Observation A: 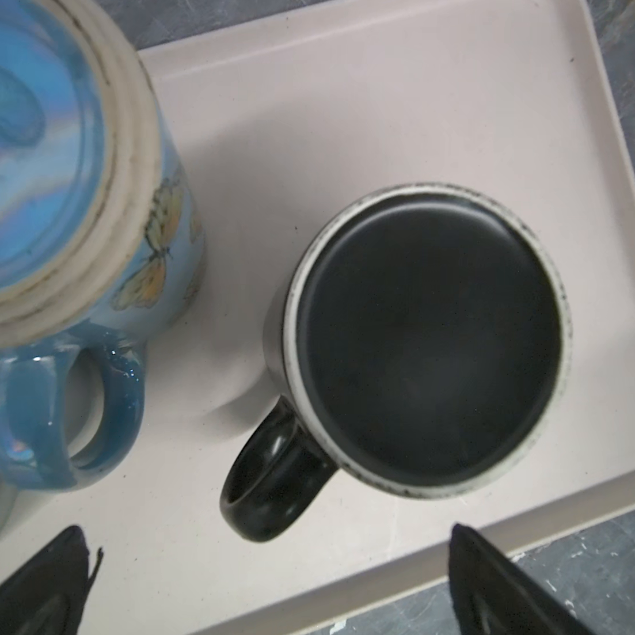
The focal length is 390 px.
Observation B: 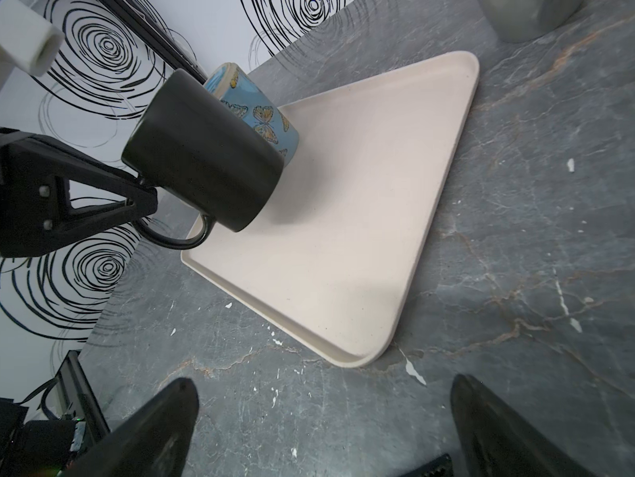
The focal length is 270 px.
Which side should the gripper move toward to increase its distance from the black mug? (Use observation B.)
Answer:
right
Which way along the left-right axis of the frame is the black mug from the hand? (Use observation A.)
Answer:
right
